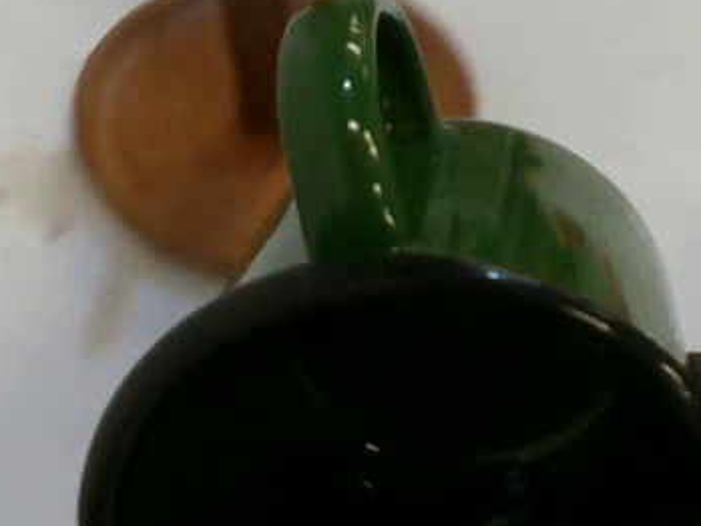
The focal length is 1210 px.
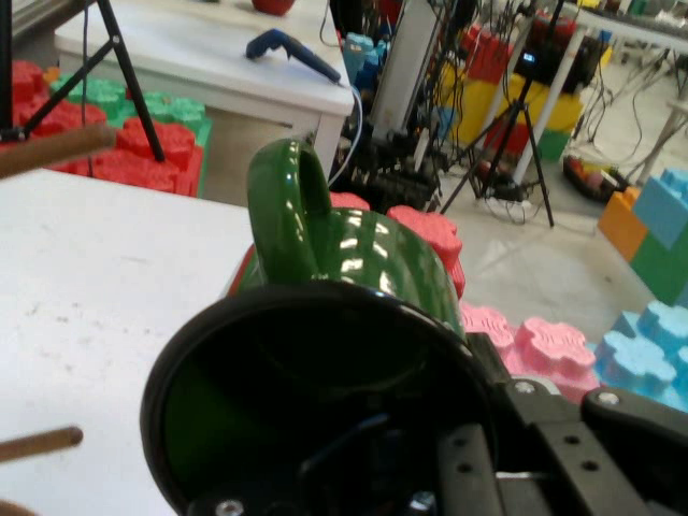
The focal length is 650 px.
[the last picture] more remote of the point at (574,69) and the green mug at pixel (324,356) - The point at (574,69).
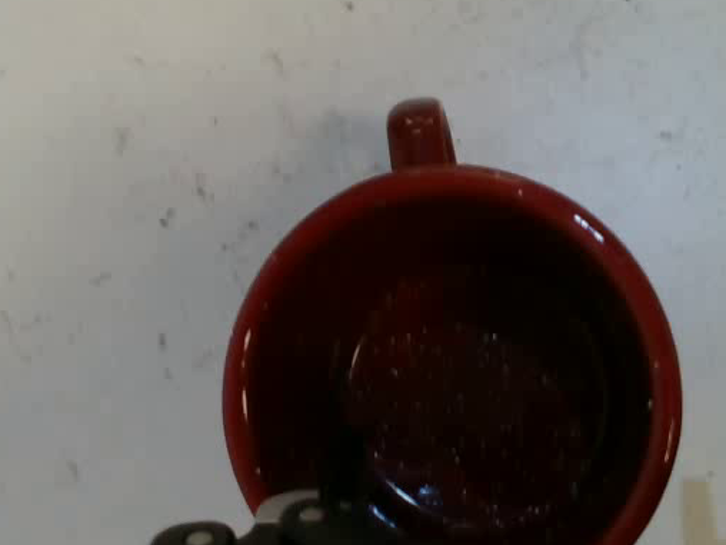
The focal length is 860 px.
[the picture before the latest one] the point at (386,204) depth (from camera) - 90.0 in.
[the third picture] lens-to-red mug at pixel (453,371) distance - 9.9 in.
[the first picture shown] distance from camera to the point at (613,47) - 18.8 in.
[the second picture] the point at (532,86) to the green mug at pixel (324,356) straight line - 122.0 in.
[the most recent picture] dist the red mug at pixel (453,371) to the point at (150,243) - 4.5 in.
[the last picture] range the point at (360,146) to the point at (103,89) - 3.7 in.
